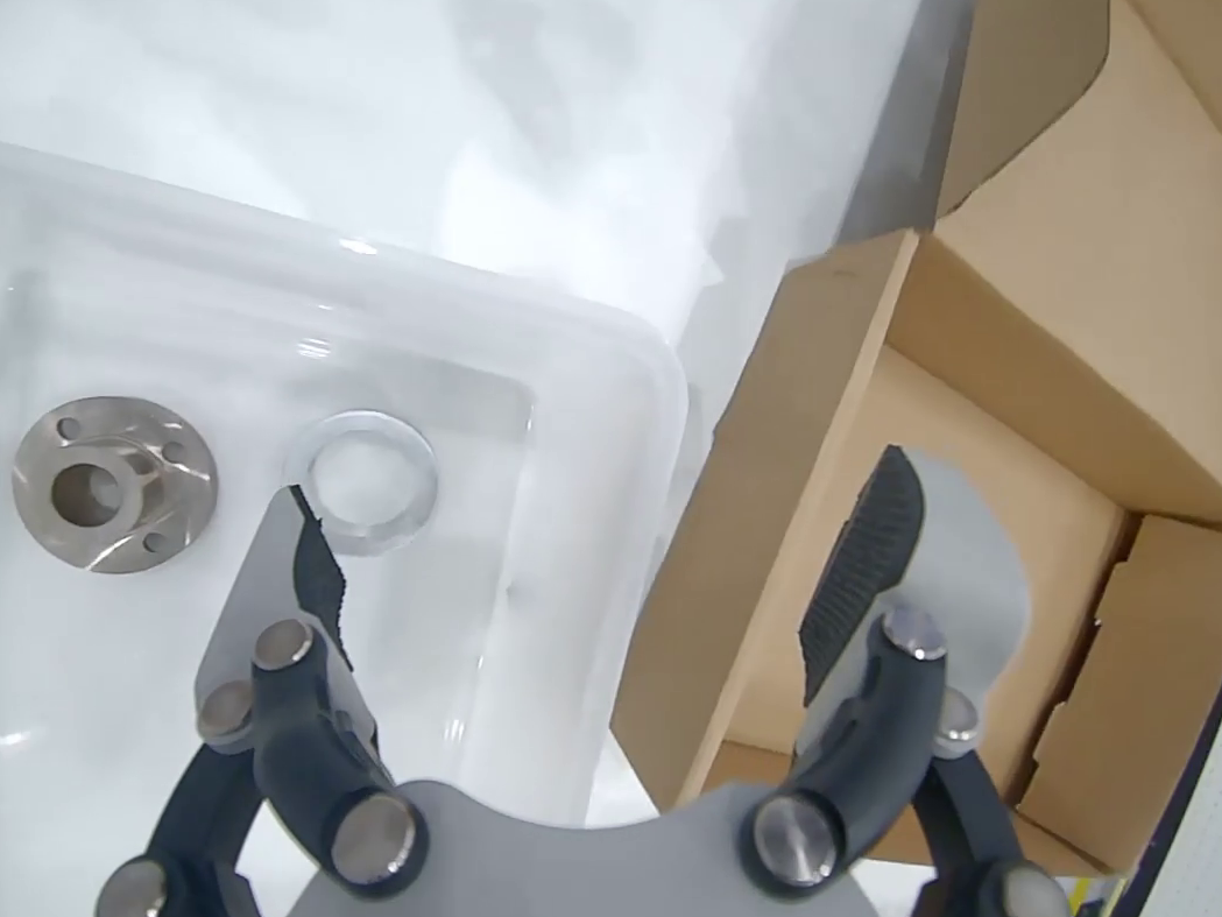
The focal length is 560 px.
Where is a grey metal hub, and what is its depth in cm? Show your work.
Pixel: (111, 480)
Opposite edges: (114, 396), (114, 572)
Apparent size = 572 - 396 = 176 px
True size ≈ 5.3 cm
Distance from the camera = focal length * true size / apparent size = 560 * 5.3 / 176 = 16.9 cm
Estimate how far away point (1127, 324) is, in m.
0.233
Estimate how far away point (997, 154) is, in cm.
16.3
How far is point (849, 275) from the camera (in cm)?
19.3
